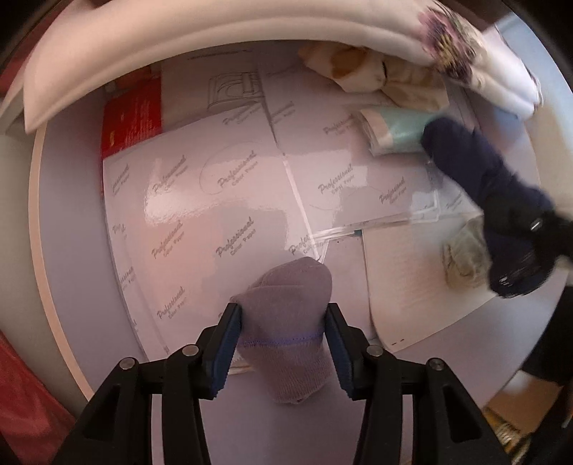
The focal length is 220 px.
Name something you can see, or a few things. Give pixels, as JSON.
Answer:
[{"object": "rolled mauve knitted sock", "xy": [287, 322]}, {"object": "pale round table", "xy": [61, 215]}]

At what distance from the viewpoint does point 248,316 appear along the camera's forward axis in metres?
0.132

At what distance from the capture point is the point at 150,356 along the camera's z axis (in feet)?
0.559

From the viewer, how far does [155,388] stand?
6.0 cm
